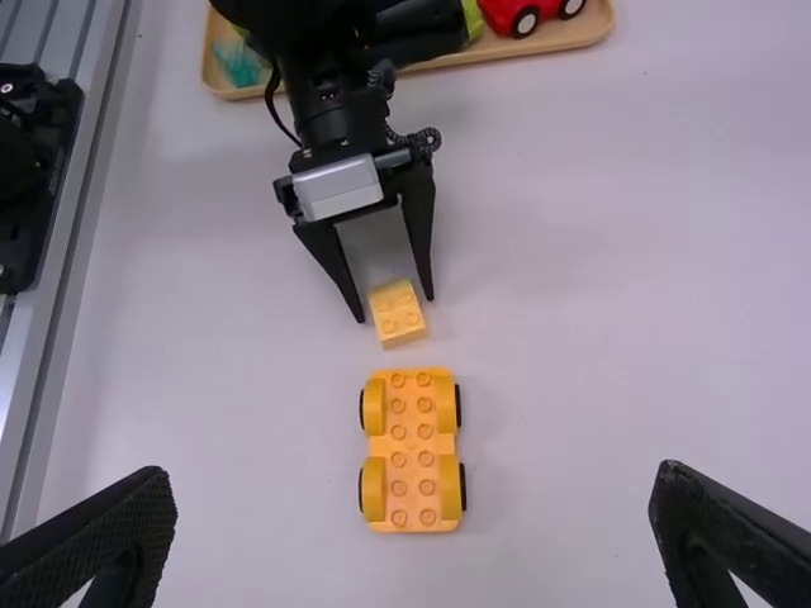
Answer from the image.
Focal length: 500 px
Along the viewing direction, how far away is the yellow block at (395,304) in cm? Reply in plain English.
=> Its depth is about 33.3 centimeters.
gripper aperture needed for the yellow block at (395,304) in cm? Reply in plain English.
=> Somewhere near 3.1 centimeters.
